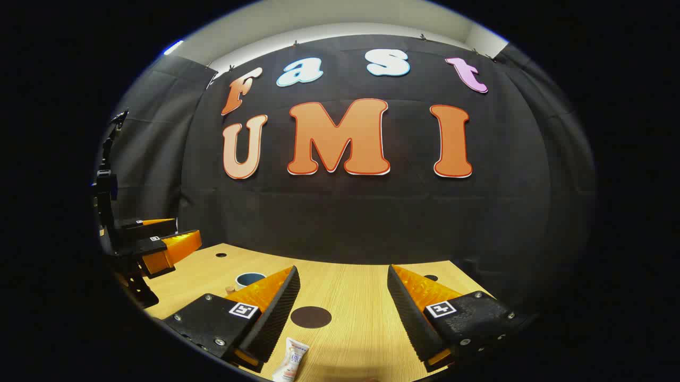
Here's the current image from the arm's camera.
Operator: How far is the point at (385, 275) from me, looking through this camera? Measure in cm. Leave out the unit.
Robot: 49.5
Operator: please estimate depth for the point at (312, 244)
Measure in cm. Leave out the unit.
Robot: 61.5
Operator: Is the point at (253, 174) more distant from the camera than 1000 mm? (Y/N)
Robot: N
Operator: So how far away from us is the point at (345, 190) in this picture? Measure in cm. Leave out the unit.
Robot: 56.0
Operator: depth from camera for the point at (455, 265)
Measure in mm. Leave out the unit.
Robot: 481
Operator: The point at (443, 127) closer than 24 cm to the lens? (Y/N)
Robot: N
